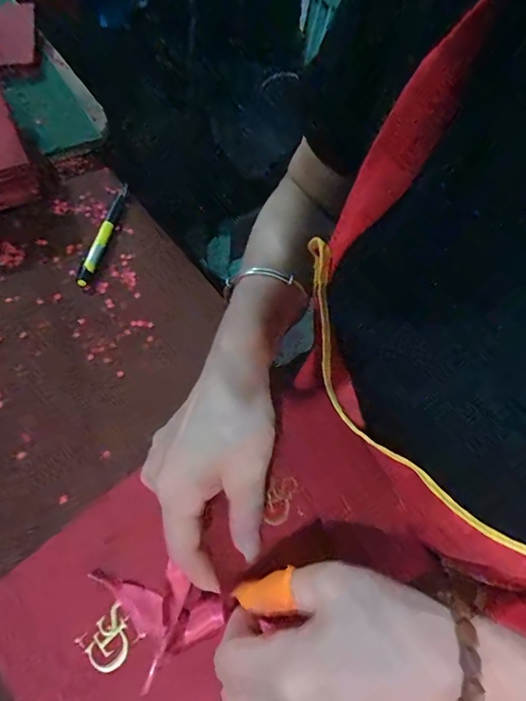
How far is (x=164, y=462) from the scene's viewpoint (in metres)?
0.219

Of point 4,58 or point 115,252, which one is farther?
point 4,58

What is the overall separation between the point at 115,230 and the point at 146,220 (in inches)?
1.29

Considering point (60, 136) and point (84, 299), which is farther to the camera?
point (60, 136)

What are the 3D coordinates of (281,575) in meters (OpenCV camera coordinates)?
(0.009, 0.112, 0.211)

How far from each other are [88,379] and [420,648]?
290 millimetres

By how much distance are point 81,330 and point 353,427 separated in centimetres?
25.8

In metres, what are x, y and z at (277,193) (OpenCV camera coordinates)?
(0.011, -0.118, 0.317)

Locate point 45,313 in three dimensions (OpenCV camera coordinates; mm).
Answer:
(-188, -32, 364)

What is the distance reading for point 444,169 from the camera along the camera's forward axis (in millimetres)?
170

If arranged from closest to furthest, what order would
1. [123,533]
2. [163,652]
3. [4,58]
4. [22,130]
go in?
[163,652] < [123,533] < [22,130] < [4,58]

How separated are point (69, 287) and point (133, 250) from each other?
69 millimetres

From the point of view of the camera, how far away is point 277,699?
163 millimetres

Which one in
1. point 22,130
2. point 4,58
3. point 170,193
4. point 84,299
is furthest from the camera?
point 4,58

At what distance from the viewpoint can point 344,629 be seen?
173 millimetres

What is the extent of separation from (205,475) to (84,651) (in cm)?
12.9

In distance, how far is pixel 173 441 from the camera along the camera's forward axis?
0.728 ft

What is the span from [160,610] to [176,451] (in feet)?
0.344

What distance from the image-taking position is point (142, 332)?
1.197ft

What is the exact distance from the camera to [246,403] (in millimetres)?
226

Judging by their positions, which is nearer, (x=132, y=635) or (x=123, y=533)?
(x=132, y=635)

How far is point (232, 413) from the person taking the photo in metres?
0.224

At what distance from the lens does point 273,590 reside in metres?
0.207
